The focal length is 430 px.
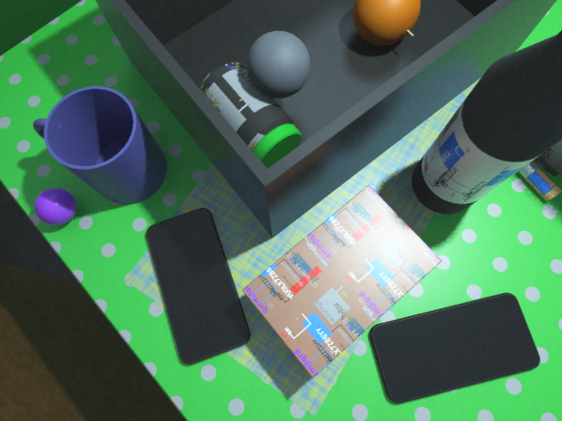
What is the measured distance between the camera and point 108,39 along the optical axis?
561 mm

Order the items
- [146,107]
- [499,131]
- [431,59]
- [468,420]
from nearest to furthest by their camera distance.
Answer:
[499,131] → [431,59] → [468,420] → [146,107]

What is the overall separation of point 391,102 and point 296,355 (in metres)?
0.238

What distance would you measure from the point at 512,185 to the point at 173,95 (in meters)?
0.390

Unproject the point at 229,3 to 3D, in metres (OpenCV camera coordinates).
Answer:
(-0.069, -0.277, 0.571)

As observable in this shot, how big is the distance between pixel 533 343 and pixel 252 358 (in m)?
0.288

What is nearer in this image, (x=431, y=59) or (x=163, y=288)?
(x=431, y=59)

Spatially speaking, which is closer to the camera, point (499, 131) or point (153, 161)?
point (499, 131)

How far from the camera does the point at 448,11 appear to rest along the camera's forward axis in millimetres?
562

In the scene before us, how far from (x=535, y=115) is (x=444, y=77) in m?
0.137

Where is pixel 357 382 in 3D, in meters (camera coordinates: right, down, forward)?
(0.077, 0.175, 0.436)

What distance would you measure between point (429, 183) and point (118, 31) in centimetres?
36.7

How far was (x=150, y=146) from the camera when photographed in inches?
17.58

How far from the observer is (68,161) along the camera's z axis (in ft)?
1.425

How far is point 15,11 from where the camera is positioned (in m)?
0.659

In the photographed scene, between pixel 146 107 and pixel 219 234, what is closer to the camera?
pixel 219 234

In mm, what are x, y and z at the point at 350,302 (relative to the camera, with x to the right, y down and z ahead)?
(65, 86, 398)

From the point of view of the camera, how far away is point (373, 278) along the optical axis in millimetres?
405

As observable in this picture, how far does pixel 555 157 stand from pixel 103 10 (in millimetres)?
515

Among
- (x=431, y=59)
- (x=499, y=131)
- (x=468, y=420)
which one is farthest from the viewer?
(x=468, y=420)

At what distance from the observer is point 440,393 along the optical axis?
43.2 cm

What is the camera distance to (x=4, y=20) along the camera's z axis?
65.6 cm

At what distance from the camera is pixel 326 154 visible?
0.358 m
